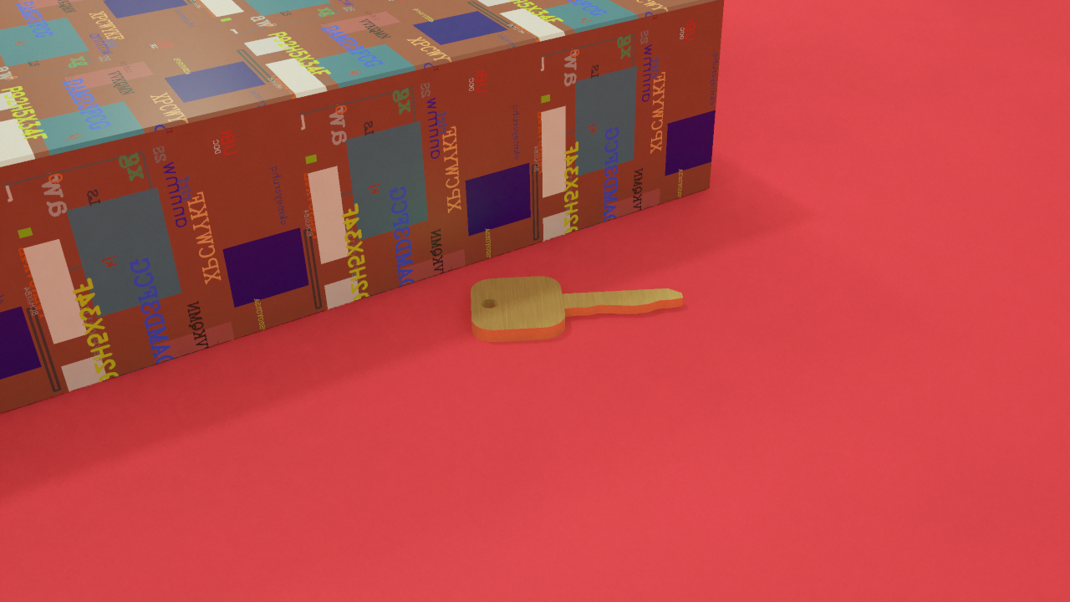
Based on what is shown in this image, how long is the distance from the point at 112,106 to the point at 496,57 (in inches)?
3.42

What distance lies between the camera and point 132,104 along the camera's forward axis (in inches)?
9.50

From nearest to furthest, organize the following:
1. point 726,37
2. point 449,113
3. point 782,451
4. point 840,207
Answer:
point 782,451, point 449,113, point 840,207, point 726,37

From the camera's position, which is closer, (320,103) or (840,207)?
(320,103)

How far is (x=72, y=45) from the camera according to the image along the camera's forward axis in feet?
0.89

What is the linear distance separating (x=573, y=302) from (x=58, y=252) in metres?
0.12

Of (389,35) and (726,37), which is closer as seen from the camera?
(389,35)

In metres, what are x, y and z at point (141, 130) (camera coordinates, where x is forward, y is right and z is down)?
(0.231, -0.081, -0.035)

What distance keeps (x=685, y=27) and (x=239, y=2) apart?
0.383 ft

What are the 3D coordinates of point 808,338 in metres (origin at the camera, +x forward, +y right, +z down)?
(0.263, 0.064, 0.009)

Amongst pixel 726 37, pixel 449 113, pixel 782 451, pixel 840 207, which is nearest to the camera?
pixel 782 451

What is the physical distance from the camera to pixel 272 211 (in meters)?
0.26

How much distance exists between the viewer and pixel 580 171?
296 millimetres

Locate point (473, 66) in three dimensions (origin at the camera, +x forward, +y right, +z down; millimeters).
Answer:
(263, -14, -55)

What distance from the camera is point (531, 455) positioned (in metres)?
0.23

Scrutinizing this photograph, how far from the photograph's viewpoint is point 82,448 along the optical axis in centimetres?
23.6

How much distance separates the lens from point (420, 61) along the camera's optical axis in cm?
25.8

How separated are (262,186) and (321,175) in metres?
0.01

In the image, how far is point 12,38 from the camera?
275mm

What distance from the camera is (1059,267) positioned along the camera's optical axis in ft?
0.94

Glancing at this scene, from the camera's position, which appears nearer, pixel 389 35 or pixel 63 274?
pixel 63 274

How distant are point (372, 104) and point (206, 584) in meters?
0.11

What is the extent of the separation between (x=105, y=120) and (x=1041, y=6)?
0.37 m
